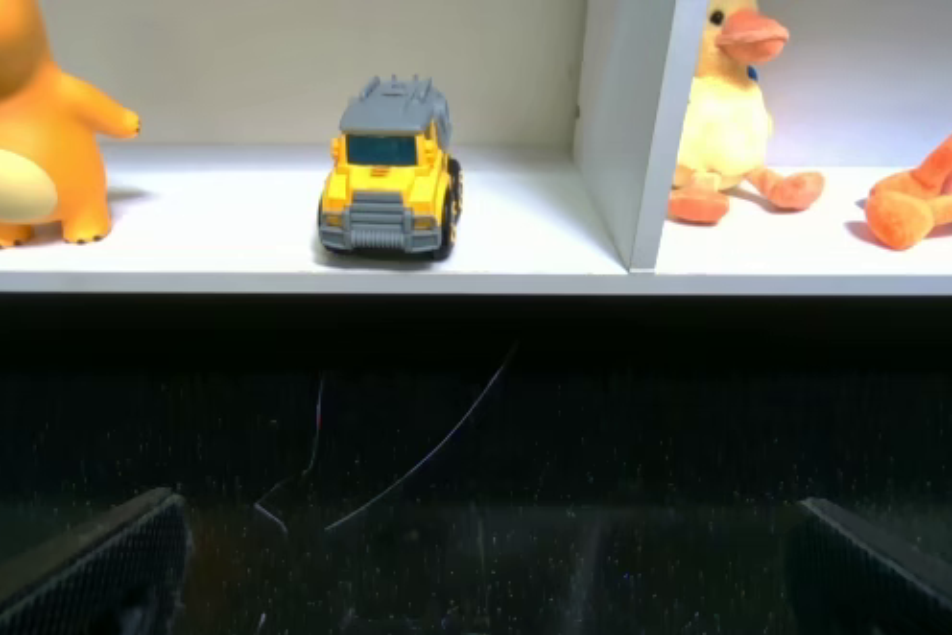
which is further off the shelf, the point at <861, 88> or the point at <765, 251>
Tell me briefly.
The point at <861, 88> is higher.
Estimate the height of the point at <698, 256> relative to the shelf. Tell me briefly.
It's 0.000 meters up.
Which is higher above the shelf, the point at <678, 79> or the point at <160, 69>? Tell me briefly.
The point at <678, 79> is higher.
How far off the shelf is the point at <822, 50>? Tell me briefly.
It's 0.070 meters up.
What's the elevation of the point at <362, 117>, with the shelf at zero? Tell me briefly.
It's 0.064 meters up.
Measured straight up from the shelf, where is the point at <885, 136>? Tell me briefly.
Its height is 0.019 meters.
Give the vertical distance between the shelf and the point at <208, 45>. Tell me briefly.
It's 0.067 meters up.
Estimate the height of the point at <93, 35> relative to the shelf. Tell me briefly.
It's 0.073 meters up.
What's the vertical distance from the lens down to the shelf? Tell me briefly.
It's 0.138 meters up.
